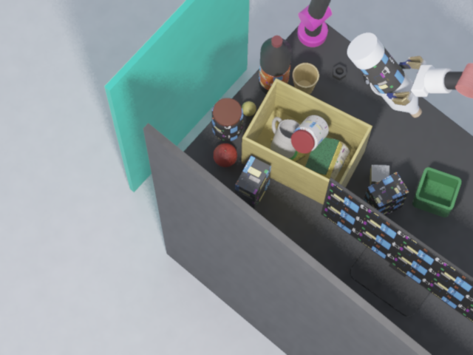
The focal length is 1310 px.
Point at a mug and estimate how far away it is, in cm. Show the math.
Location: (284, 137)
Edge pixels: (280, 154), (286, 120)
Span in pixels = √((286 − 280)² + (154 − 120)²) = 35 px
True span ≈ 9.8 cm
Distance from the camera = focal length × true span ÷ span in pixels = 1310 × 9.8 ÷ 35 = 366.8 cm
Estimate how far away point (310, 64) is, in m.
3.807
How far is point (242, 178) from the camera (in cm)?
363.3
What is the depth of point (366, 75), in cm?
346.0
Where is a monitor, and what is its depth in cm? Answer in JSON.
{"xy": [396, 258], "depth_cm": 357.7}
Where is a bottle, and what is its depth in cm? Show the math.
Location: (382, 70)
Edge pixels: (375, 86), (399, 66)
Span in pixels = √((399 − 375)² + (86 − 66)²) = 31 px
True span ≈ 8.3 cm
Distance from the camera = focal length × true span ÷ span in pixels = 1310 × 8.3 ÷ 31 = 350.7 cm
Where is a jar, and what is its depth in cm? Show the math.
Location: (227, 119)
Edge pixels: (212, 119), (242, 119)
Span in pixels = 242 − 212 = 30 px
True span ≈ 8.6 cm
Distance from the camera = focal length × true span ÷ span in pixels = 1310 × 8.6 ÷ 30 = 375.5 cm
